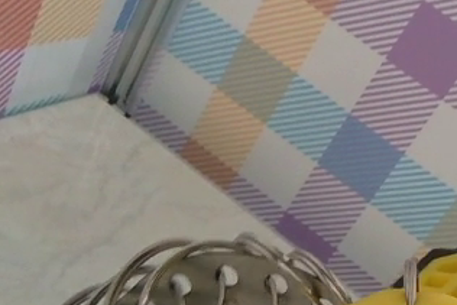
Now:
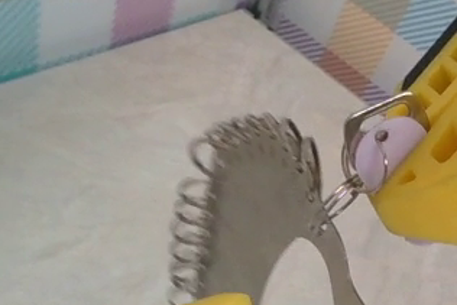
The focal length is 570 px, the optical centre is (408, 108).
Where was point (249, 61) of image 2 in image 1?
[100, 153]
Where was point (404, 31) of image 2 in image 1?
[275, 123]
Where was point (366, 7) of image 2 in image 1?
[236, 97]
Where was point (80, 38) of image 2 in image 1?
out of view
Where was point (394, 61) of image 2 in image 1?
[263, 153]
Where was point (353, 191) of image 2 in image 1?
moved
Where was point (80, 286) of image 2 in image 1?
out of view
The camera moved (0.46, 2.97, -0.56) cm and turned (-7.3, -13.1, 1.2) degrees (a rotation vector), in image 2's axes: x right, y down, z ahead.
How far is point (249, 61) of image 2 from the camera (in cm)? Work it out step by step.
Match in image 1: (100, 153)
Lens distortion: small
With the camera's turn undone = (100, 153) rotated by (7.3, 13.1, -1.2) degrees = (253, 84)
Shift in y = 84 - 61 = 23 px
Pixels from centre = 84 - 108 = -24 px
Depth = (focal length × move down - pixels from centre × move ahead) / shift = (570 × 2.97 - (-24) × (-0.56)) / 23 = (1692.9 - 13.44) / 23 = 1679.46 / 23 = 73.0 cm
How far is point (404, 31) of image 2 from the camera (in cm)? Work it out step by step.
Match in image 1: (275, 123)
Lens distortion: small
With the camera's turn undone = (275, 123) rotated by (7.3, 13.1, -1.2) degrees = (407, 52)
Shift in y = 52 - 31 = 21 px
Pixels from centre = 52 - 108 = -56 px
Depth = (focal length × move down - pixels from centre × move ahead) / shift = (570 × 2.97 - (-56) × (-0.56)) / 21 = (1692.9 - 31.36) / 21 = 1661.54 / 21 = 79.1 cm
